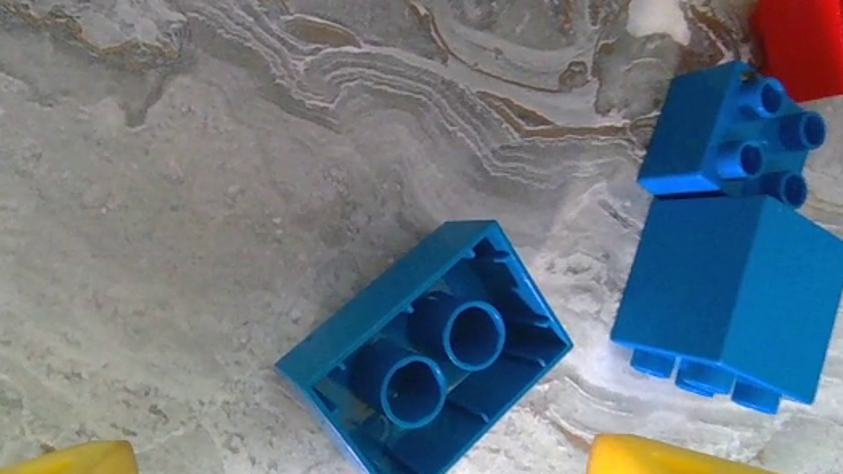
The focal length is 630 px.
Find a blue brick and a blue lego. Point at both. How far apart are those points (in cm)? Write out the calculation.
Blue brick: pixel (733, 134), depth ≈ 14.7 cm
Blue lego: pixel (440, 346), depth ≈ 11.8 cm
Offset across the image ≈ 8.6 cm
Depth offset = 14.7 − 11.8 = 2.9 cm
Distance = √(offset across the image² + depth offset²) = √(8.6² + 2.9²) = 9.1 cm
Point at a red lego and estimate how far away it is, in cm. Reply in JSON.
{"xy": [803, 18], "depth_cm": 16.1}
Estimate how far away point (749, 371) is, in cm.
13.2
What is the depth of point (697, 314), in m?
0.137
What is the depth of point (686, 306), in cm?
14.1
